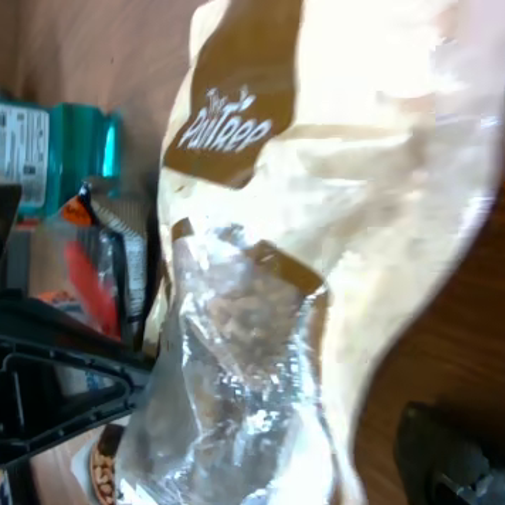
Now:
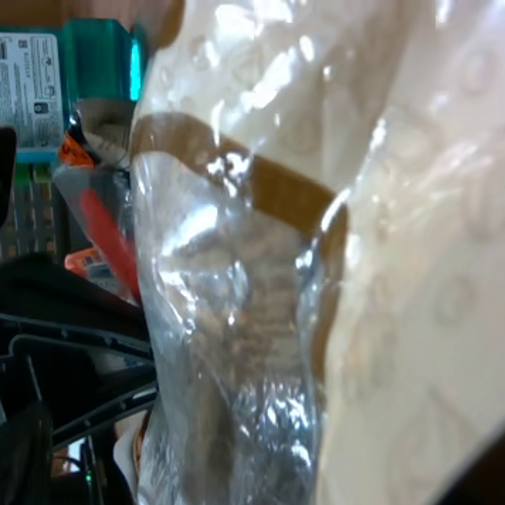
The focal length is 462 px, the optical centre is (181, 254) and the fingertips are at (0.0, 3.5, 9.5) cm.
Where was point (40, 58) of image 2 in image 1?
[34, 130]
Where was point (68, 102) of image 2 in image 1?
[53, 168]
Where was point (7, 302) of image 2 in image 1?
[4, 326]
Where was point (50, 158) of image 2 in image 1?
[28, 210]
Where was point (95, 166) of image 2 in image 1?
[92, 225]
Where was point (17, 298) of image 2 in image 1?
[12, 323]
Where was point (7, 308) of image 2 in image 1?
[5, 330]
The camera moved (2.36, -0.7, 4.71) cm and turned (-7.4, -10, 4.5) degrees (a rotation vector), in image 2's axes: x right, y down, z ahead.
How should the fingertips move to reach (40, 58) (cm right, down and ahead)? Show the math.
Match in image 1: (34, 130)
Lens distortion: small
With the camera's turn undone = (34, 130) rotated by (7.4, 10, -4.5) degrees = (103, 79)
Disparity in x = 103 - 40 = 63 px
Pixels from centre = 103 - 181 = -78 px
Depth = (focal length * move right - pixels from centre * move ahead) / disparity = (462 * 2.36 - (-78) * 4.71) / 63 = (1090.32 - (-367.38)) / 63 = 1457.7 / 63 = 23.1 cm
Right of the camera = (x - centre x) * depth / focal length = (40 - 181) * 23.1 / 462 = -7.1 cm
Down from the camera = (y - centre y) * depth / focal length = (58 - 254) * 23.1 / 462 = -9.8 cm
From the fingertips = (right, down, depth) - fingertips = (-7.1, -9.8, 23.1) - (0.0, 3.5, 9.5) = (-7.1, -13.3, 13.6) cm
Between the fingers? no
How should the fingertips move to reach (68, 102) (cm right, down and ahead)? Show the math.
Match in image 1: (53, 168)
Lens distortion: small
With the camera's turn undone = (53, 168) rotated by (7.4, 10, -4.5) degrees = (125, 116)
Disparity in x = 125 - 68 = 57 px
Pixels from centre = 125 - 181 = -56 px
Depth = (focal length * move right - pixels from centre * move ahead) / disparity = (462 * 2.36 - (-56) * 4.71) / 57 = (1090.32 - (-263.76)) / 57 = 1354.08 / 57 = 23.8 cm
Right of the camera = (x - centre x) * depth / focal length = (68 - 181) * 23.8 / 462 = -5.8 cm
Down from the camera = (y - centre y) * depth / focal length = (102 - 254) * 23.8 / 462 = -7.8 cm
From the fingertips = (right, down, depth) - fingertips = (-5.8, -7.8, 23.8) - (0.0, 3.5, 9.5) = (-5.8, -11.3, 14.3) cm
Between the fingers? no
